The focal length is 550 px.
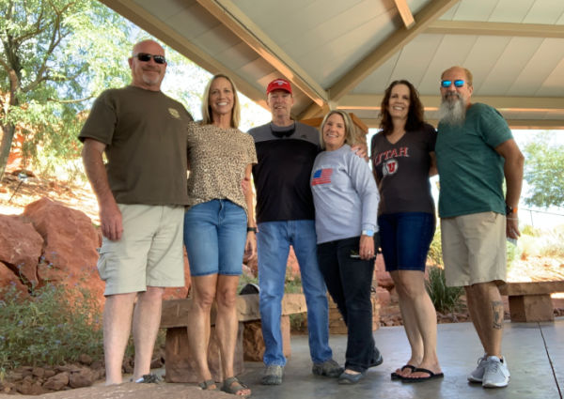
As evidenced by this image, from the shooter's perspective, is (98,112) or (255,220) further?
(255,220)

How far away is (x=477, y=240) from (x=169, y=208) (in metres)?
1.59

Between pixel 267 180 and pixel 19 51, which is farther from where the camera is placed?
pixel 19 51

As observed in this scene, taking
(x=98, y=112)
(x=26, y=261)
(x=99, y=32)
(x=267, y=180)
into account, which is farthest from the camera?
(x=99, y=32)

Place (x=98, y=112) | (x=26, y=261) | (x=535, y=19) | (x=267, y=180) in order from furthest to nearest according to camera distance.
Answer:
(x=535, y=19) → (x=26, y=261) → (x=267, y=180) → (x=98, y=112)

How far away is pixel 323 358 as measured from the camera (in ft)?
10.9

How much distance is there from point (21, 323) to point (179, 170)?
1.90 meters

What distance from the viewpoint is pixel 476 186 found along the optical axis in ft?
9.69

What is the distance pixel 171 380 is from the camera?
3277 millimetres

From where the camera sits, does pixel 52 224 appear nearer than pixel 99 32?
Yes

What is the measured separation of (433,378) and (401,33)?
4.62m

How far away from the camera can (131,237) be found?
263cm

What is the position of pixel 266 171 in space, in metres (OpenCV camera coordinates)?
(-0.10, -0.17, 3.43)

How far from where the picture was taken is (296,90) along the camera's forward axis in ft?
22.1

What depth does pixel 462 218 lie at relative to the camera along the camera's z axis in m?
2.97

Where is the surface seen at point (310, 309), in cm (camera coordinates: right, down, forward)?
(17, 67, 337)

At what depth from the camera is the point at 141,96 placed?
2.78 metres

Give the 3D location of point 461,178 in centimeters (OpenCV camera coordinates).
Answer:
(96, -11, 298)

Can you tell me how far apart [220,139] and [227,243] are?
578 mm

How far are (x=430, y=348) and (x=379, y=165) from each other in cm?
109

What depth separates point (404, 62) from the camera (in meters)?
7.59

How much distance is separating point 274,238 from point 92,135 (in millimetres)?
1256

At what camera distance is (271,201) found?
11.1 ft
